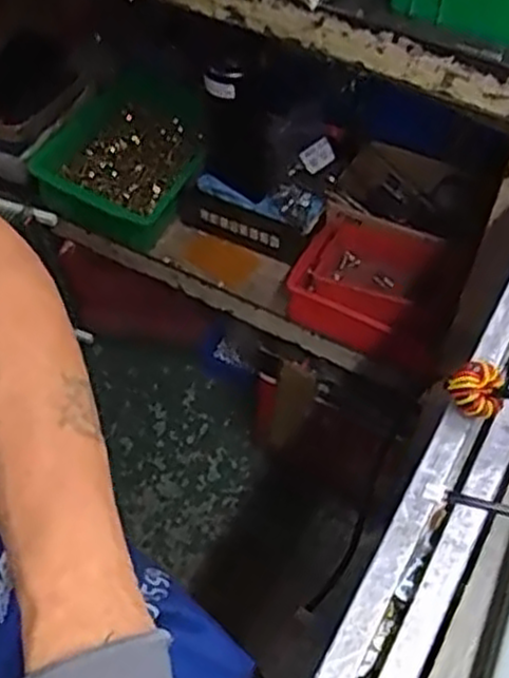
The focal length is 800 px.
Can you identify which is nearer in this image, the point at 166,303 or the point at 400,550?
the point at 400,550

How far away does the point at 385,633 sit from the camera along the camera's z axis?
383 millimetres

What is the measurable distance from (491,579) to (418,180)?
69.9 cm

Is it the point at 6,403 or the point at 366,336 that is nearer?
the point at 6,403

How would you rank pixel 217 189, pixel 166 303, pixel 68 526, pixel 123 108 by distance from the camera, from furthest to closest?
1. pixel 166 303
2. pixel 123 108
3. pixel 217 189
4. pixel 68 526

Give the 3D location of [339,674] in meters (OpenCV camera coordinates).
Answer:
(0.038, 0.150, 0.360)

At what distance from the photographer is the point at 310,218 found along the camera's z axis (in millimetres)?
968

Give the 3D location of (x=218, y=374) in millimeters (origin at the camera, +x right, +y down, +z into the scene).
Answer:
(-59, 57, 1278)

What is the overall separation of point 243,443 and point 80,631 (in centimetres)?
90.0

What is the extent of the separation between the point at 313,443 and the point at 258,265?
275 millimetres

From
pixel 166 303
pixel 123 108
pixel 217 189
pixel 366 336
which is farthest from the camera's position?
pixel 166 303

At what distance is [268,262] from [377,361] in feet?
0.603

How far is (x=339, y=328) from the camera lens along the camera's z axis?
2.921 ft

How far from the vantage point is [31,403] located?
38.5 cm

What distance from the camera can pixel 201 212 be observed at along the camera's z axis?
1.001m

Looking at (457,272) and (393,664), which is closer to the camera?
(393,664)

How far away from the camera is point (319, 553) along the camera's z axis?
1.117 meters

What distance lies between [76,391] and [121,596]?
0.108m

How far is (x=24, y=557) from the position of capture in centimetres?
34.9

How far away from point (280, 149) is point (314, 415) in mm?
346

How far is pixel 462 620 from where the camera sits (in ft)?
1.229

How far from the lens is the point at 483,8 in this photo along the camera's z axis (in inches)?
23.08

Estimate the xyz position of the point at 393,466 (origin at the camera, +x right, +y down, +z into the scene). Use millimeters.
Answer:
(176, 162, 1020)
